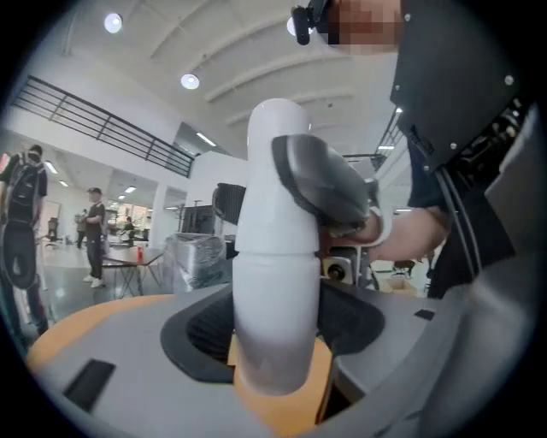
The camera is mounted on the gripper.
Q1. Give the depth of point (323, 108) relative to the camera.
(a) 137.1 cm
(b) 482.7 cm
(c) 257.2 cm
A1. b

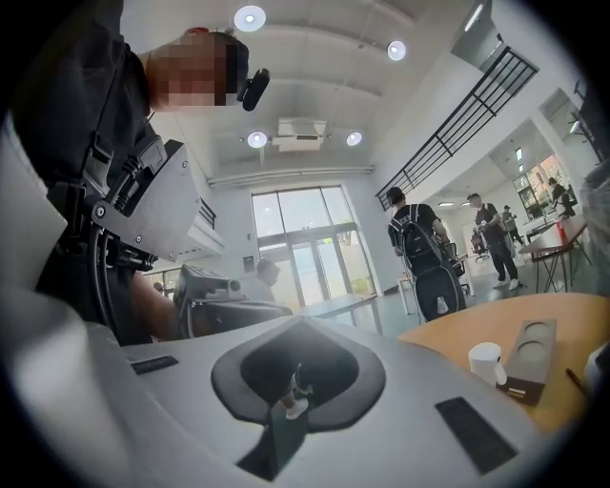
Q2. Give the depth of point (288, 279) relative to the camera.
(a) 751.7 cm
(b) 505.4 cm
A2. b

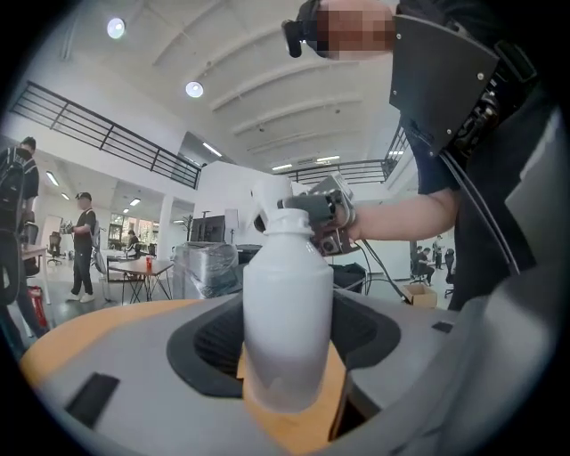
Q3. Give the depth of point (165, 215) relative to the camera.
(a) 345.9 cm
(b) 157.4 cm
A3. a

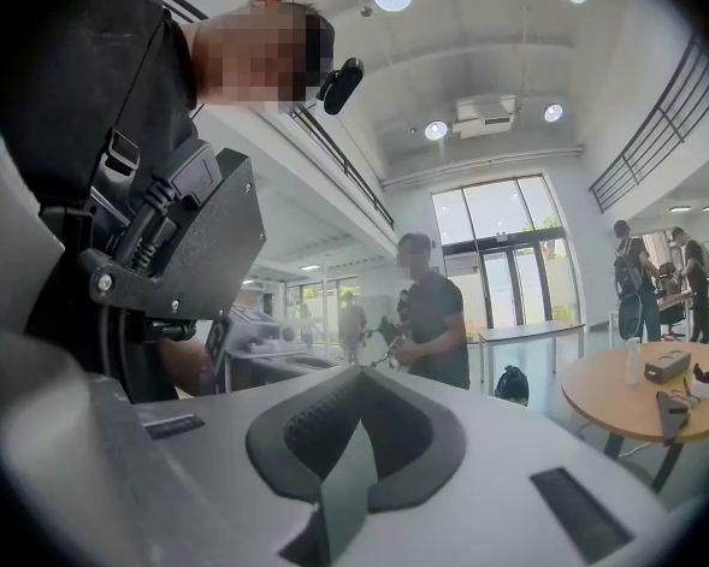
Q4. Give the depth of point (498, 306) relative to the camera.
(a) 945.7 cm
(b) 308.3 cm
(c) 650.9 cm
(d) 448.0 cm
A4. d

